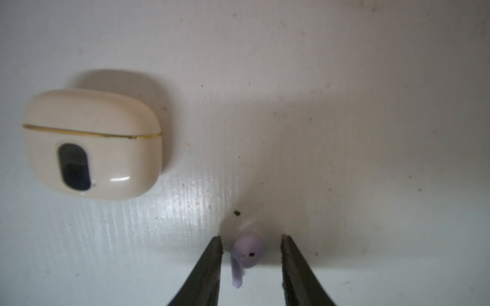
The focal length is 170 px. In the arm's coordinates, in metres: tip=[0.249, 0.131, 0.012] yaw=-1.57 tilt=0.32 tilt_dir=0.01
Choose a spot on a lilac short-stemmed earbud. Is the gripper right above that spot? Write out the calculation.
Lilac short-stemmed earbud: pixel (247, 252)
Where the gripper would land: (249, 247)
Offset right in the image ≈ -0.001 m
Offset up in the image ≈ -0.003 m
Image right, in the arm's axes = (cos(yaw), sin(yaw)) = (cos(-1.57), sin(-1.57)) = (0.001, -1.000)
Image up, in the arm's axes = (-sin(yaw), cos(yaw)) = (1.000, 0.001)
Move = offset right × image right + offset up × image up = -0.001 × (0.001, -1.000) + (-0.003) × (1.000, 0.001) = (-0.003, 0.001) m
Goal = tip + move = (0.249, 0.131) + (-0.003, 0.001) = (0.246, 0.132) m
Length of the move = √((-0.003)² + 0.001²) = 0.003 m
Lined up (within 0.02 m)? 0.003 < 0.02, so yes
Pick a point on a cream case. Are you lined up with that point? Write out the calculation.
Cream case: pixel (92, 134)
Where the gripper would land: (249, 247)
Offset right in the image ≈ -0.063 m
Offset up in the image ≈ 0.059 m
Image right, in the arm's axes = (cos(yaw), sin(yaw)) = (cos(-1.57), sin(-1.57)) = (0.001, -1.000)
Image up, in the arm's axes = (-sin(yaw), cos(yaw)) = (1.000, 0.001)
Move = offset right × image right + offset up × image up = -0.063 × (0.001, -1.000) + 0.059 × (1.000, 0.001) = (0.059, 0.063) m
Goal = tip + move = (0.249, 0.131) + (0.059, 0.063) = (0.308, 0.194) m
Length of the move = √(0.059² + 0.063²) = 0.086 m
Lined up (within 0.02 m)? 0.086 ≥ 0.02, so no
